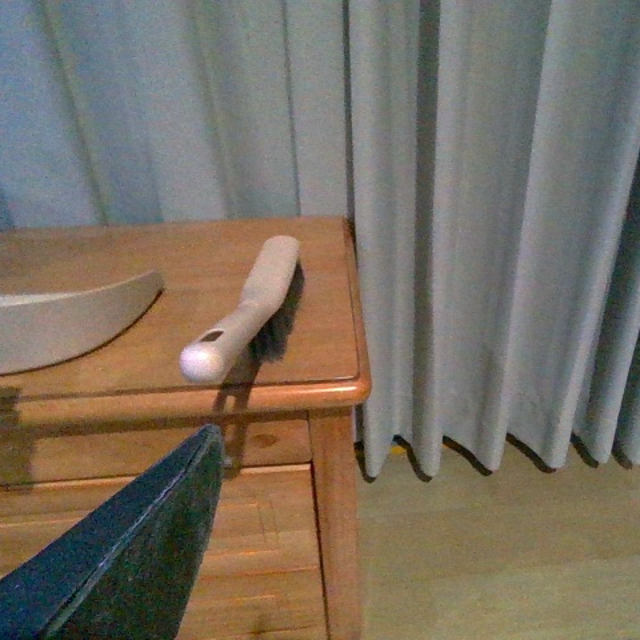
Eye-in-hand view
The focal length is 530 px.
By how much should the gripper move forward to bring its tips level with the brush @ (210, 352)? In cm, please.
19.5
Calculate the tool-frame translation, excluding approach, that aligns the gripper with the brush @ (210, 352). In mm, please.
119 left / 106 down
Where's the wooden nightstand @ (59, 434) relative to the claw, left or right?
left
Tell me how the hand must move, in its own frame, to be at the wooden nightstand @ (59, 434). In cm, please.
28.0 left / 22.1 down / 25.1 forward
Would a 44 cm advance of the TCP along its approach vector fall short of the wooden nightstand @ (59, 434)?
nope
